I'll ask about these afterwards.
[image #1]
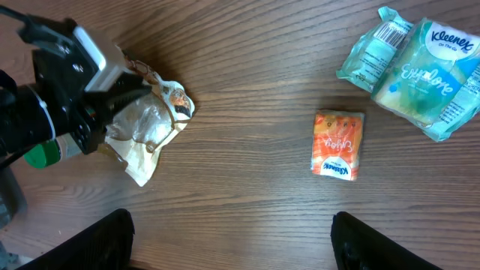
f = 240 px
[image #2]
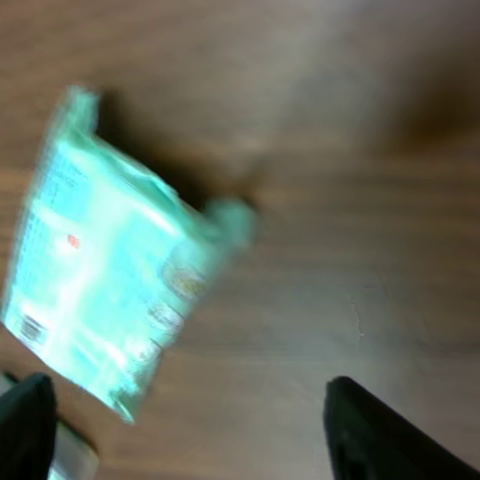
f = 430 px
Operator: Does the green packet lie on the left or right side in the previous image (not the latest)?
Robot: right
